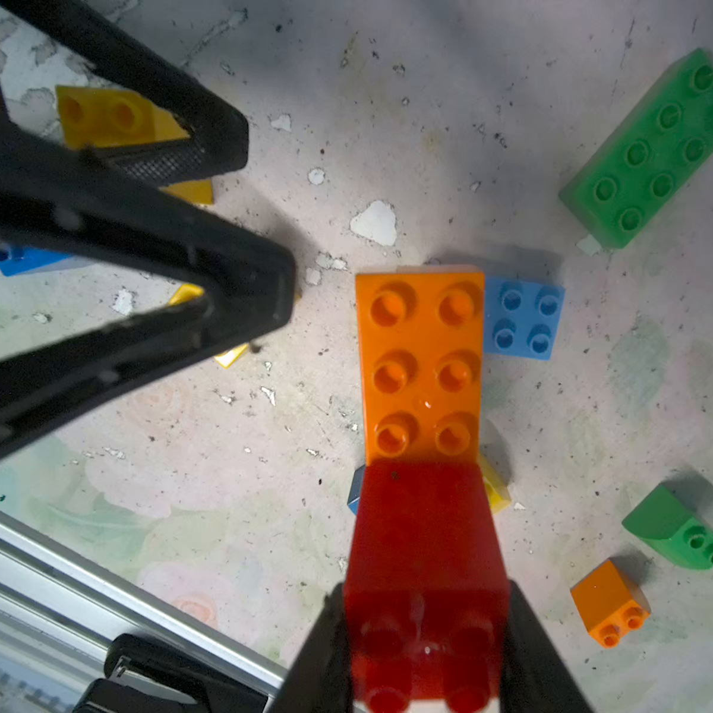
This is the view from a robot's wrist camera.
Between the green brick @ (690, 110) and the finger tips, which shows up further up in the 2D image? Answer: The green brick @ (690, 110)
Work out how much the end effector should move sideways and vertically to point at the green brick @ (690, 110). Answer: Right 10.2 cm / up 10.2 cm
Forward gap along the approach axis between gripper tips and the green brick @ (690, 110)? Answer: 11.5 cm
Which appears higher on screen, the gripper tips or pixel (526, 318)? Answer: Pixel (526, 318)
